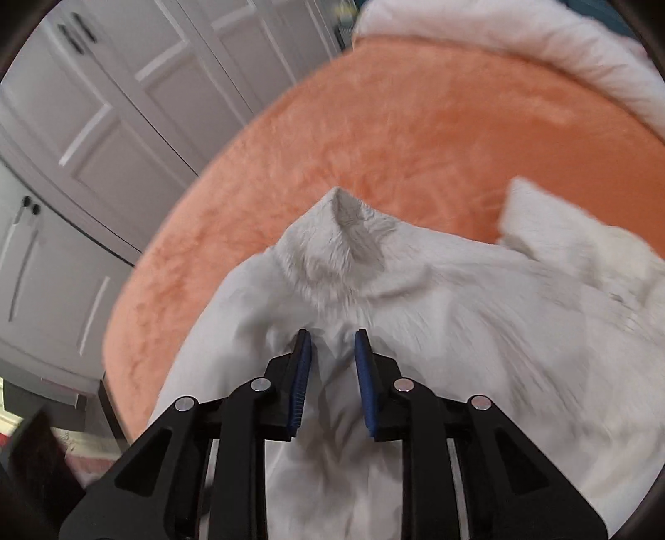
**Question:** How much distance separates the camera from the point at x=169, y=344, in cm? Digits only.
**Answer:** 24.9

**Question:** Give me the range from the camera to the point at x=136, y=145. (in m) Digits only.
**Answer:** 0.648

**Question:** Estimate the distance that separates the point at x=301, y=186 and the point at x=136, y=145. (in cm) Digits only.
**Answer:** 85.2

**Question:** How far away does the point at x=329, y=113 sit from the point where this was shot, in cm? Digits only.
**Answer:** 36.7

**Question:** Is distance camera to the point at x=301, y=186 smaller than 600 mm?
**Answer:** Yep

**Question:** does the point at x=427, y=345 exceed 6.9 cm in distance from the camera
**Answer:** Yep

